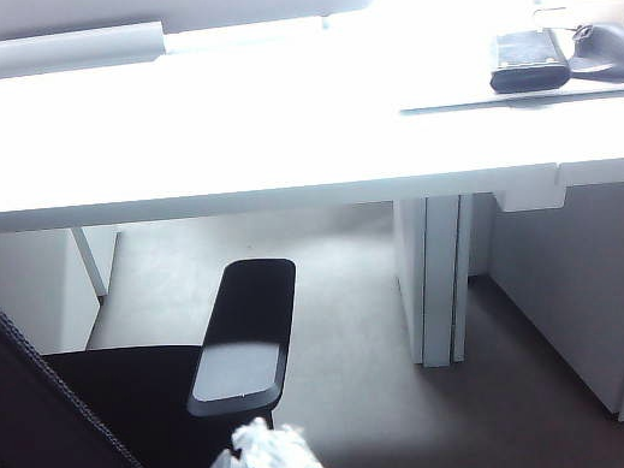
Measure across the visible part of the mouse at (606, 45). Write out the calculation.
Actual size ≈ 6.9 cm
Opposite edges: (606, 23), (606, 81)
Size in the image = 81 − 23 = 58 px
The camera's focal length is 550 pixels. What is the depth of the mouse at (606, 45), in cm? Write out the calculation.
Distance from the camera = focal length × actual size ÷ size in the image = 550 × 6.9 ÷ 58 = 65.4 cm
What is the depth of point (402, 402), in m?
1.231
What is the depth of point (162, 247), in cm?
194.0
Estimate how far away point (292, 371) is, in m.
1.355
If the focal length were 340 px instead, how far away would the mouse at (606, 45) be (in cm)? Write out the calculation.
Distance from the camera = focal length × actual size ÷ size in the image = 340 × 6.9 ÷ 58 = 40.4 cm
